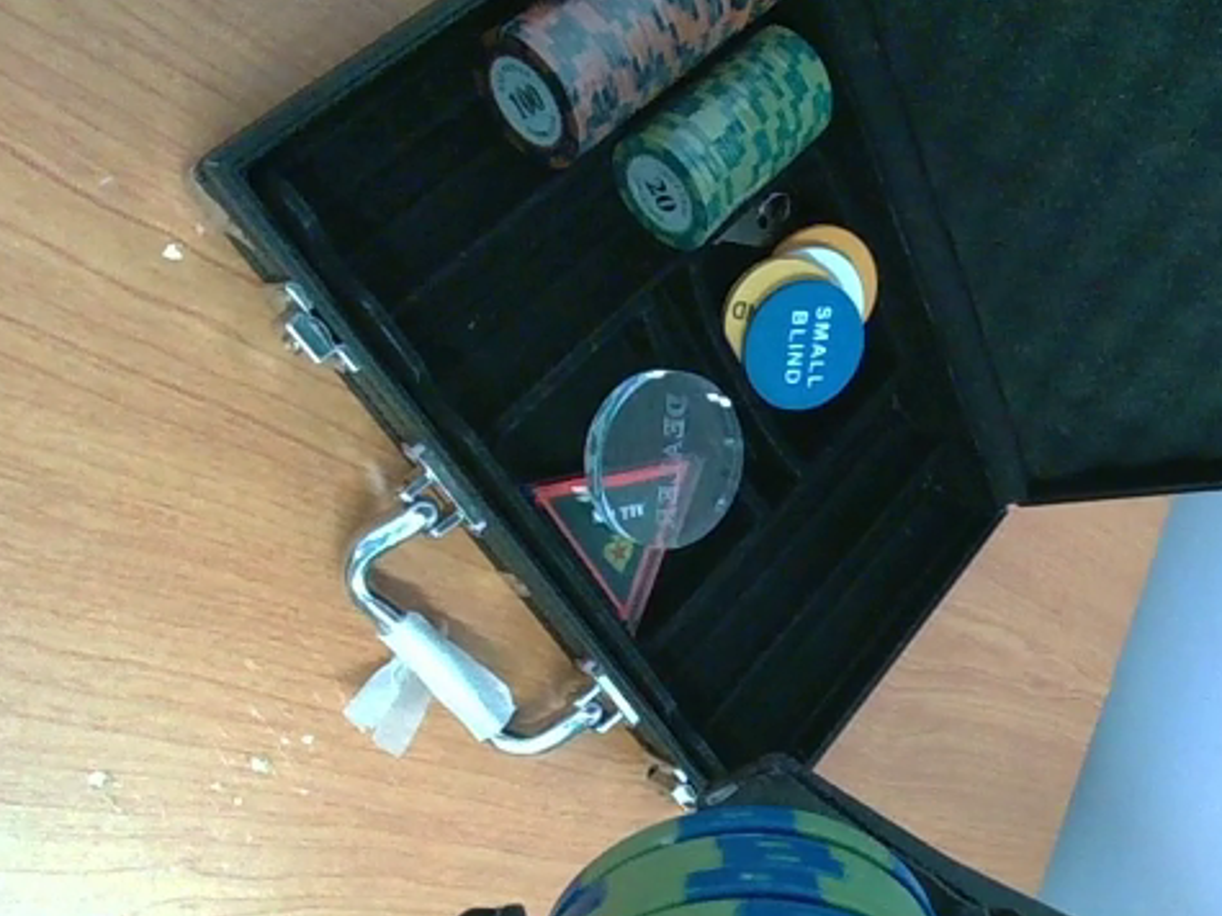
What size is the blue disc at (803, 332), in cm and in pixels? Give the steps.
True span: about 4.8 cm
Endpoints: (803, 281), (803, 410)
Span in pixels = 410 - 281 = 129 px
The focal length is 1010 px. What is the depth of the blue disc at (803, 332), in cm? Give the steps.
Distance from the camera = focal length * true span / span in pixels = 1010 * 4.8 / 129 = 37.6 cm
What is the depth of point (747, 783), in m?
0.147
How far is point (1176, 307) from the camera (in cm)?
38.5
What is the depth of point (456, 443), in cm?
28.1
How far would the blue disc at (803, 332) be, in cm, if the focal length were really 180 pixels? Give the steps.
Distance from the camera = focal length * true span / span in pixels = 180 * 4.8 / 129 = 6.7 cm
